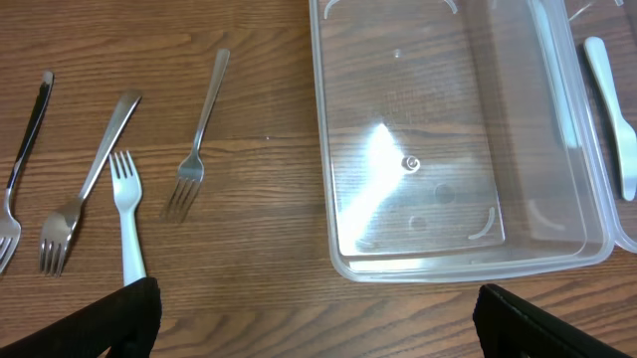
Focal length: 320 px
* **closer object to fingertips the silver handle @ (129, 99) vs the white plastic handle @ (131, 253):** white plastic handle
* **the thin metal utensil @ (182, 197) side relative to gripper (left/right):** left
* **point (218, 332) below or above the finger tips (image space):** below
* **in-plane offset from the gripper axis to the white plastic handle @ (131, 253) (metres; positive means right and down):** [-0.166, 0.112]
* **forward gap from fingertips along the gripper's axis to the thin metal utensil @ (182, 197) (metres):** 0.192
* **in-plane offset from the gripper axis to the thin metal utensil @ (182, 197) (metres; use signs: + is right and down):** [-0.127, 0.075]
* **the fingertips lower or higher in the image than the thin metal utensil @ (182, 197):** lower
